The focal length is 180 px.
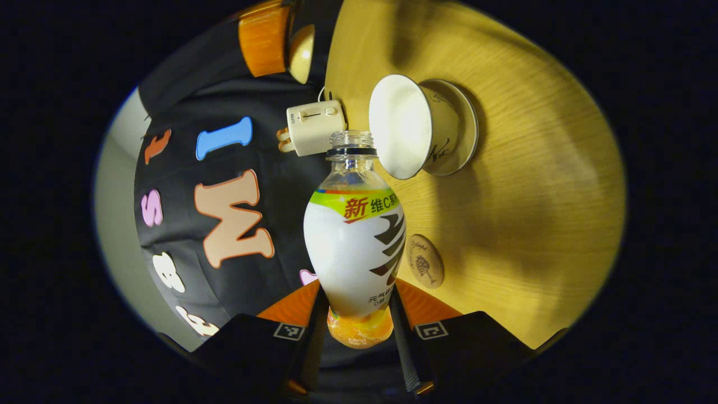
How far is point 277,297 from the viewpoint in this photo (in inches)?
21.78

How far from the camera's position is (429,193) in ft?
0.714

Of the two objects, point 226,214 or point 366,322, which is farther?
point 226,214

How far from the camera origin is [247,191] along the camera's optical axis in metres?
0.560

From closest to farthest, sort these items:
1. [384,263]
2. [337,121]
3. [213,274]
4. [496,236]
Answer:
[384,263] < [496,236] < [337,121] < [213,274]

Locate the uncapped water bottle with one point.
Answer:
(357, 253)

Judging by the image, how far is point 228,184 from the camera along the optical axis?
1.775 ft

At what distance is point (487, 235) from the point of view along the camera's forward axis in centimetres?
13.7

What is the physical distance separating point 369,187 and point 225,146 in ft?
2.503

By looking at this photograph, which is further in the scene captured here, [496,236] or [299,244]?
[299,244]

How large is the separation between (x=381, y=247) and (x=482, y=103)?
0.151 metres

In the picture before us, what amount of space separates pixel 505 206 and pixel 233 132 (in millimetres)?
856

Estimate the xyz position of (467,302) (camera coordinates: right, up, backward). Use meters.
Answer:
(0.143, -0.142, -0.169)

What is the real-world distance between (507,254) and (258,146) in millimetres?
765

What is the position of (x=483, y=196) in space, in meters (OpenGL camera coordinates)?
(0.114, 0.011, -0.135)

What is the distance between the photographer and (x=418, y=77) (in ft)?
0.474

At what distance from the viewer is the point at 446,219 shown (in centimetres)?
19.5

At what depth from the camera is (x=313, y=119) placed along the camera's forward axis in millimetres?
384
